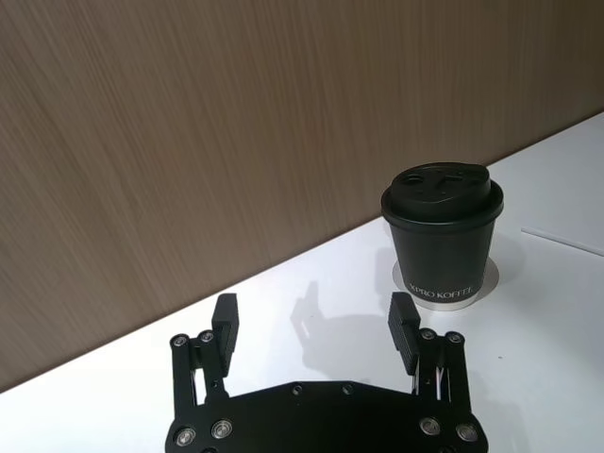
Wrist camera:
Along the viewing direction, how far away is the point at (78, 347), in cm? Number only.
36
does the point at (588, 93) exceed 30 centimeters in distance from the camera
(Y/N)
Y
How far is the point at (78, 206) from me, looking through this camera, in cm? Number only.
31
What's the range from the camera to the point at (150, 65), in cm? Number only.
30
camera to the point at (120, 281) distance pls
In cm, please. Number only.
35
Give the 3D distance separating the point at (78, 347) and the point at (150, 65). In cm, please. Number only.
27
